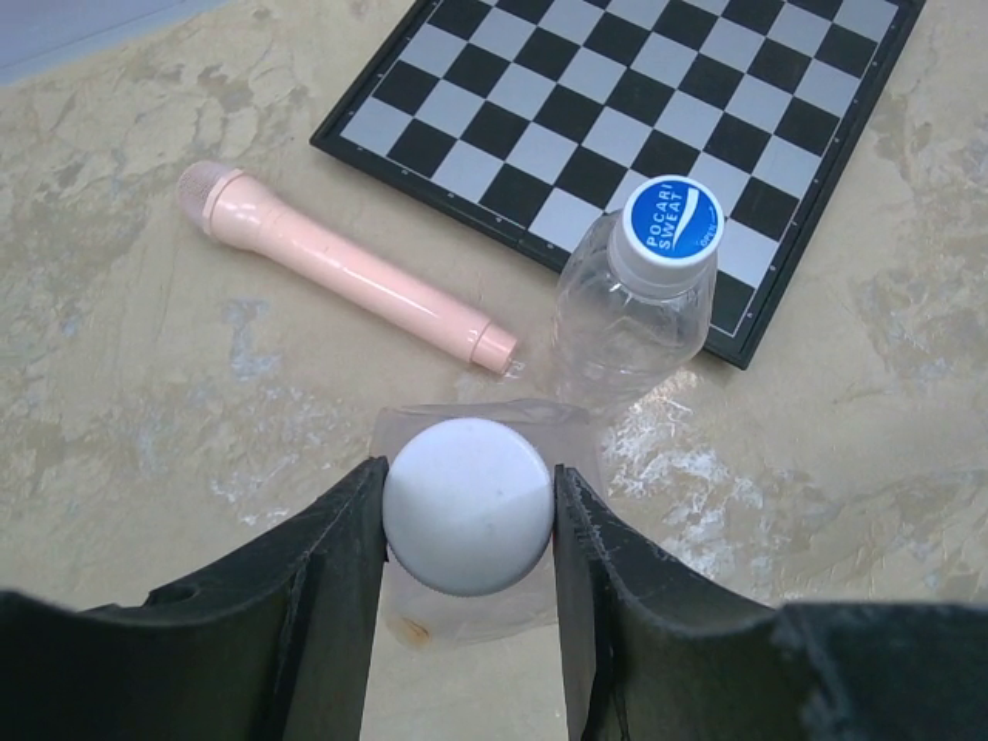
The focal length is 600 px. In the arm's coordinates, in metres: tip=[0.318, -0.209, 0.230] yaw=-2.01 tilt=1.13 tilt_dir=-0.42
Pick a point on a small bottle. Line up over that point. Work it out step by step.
Small bottle: pixel (636, 284)
Spot straight below the gripper: (470, 474)
Error right in the picture ≈ 0.048 m
Error up in the picture ≈ 0.061 m
Picture right, in the arm's axes = (cos(yaw), sin(yaw)) = (cos(-2.01), sin(-2.01)) = (-0.425, -0.905)
Picture up, in the arm's axes = (-sin(yaw), cos(yaw)) = (0.905, -0.425)
Move = error right × picture right + error up × picture up = 0.048 × (-0.425, -0.905) + 0.061 × (0.905, -0.425) = (0.035, -0.069) m
Goal = tip + move = (0.318, -0.209) + (0.035, -0.069) = (0.353, -0.278) m
Distance to move = √(0.035² + (-0.069)²) = 0.077 m
Already lined up (within 0.02 m)? 0.077 ≥ 0.02, so no
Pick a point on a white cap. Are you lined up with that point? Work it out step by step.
White cap: pixel (667, 235)
Spot straight below the gripper: (470, 474)
Error right in the picture ≈ 0.054 m
Error up in the picture ≈ 0.068 m
Picture right, in the arm's axes = (cos(yaw), sin(yaw)) = (cos(-2.01), sin(-2.01)) = (-0.425, -0.905)
Picture up, in the arm's axes = (-sin(yaw), cos(yaw)) = (0.905, -0.425)
Move = error right × picture right + error up × picture up = 0.054 × (-0.425, -0.905) + 0.068 × (0.905, -0.425) = (0.039, -0.078) m
Goal = tip + move = (0.318, -0.209) + (0.039, -0.078) = (0.357, -0.287) m
Distance to move = √(0.039² + (-0.078)²) = 0.087 m
Lined up (within 0.02 m)? 0.087 ≥ 0.02, so no
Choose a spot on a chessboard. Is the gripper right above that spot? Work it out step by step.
Chessboard: pixel (519, 116)
Spot straight below the gripper: (470, 474)
Error right in the picture ≈ 0.013 m
Error up in the picture ≈ 0.262 m
Picture right, in the arm's axes = (cos(yaw), sin(yaw)) = (cos(-2.01), sin(-2.01)) = (-0.425, -0.905)
Picture up, in the arm's axes = (-sin(yaw), cos(yaw)) = (0.905, -0.425)
Move = error right × picture right + error up × picture up = 0.013 × (-0.425, -0.905) + 0.262 × (0.905, -0.425) = (0.232, -0.123) m
Goal = tip + move = (0.318, -0.209) + (0.232, -0.123) = (0.550, -0.332) m
Distance to move = √(0.232² + (-0.123)²) = 0.263 m
Lined up (within 0.02 m)? 0.263 ≥ 0.02, so no
